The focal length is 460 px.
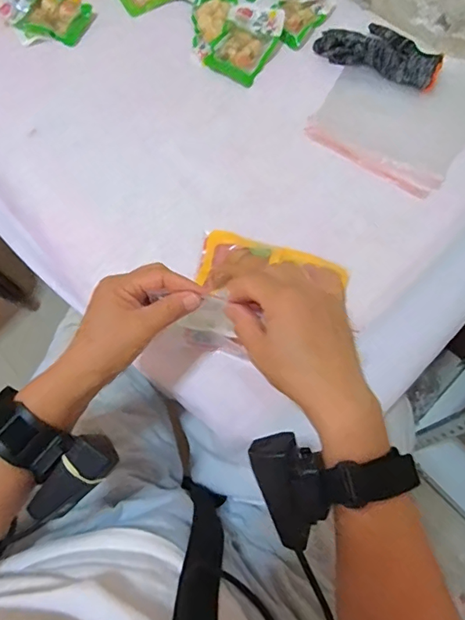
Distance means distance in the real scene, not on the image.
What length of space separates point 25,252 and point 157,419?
0.776ft

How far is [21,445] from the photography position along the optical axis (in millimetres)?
328

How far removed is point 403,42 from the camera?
2.039ft

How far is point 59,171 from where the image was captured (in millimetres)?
532

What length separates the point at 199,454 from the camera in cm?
55.7

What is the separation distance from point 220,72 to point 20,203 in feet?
1.047

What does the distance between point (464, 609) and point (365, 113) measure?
0.863 m

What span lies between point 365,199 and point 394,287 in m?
0.116

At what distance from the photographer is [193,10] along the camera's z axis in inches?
25.87

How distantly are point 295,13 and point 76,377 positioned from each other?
1.992 feet

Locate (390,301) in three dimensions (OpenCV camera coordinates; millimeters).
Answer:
(172, -9, 498)

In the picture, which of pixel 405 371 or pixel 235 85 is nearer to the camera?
pixel 405 371

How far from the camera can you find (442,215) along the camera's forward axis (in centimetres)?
54.1

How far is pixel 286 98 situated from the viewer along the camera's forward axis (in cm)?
60.8

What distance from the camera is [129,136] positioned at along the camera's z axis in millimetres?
556

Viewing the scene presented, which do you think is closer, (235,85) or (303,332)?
(303,332)

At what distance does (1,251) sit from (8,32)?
2.482ft

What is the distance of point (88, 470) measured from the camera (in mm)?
338

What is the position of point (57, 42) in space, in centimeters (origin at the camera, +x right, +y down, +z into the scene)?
(-23.7, -36.1, 61.9)

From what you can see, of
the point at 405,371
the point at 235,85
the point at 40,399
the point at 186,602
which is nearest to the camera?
the point at 186,602

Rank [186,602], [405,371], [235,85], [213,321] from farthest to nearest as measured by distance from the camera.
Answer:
[235,85], [405,371], [213,321], [186,602]

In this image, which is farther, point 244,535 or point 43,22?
point 43,22

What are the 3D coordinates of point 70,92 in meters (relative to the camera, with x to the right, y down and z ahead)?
(-0.204, -0.275, 0.578)
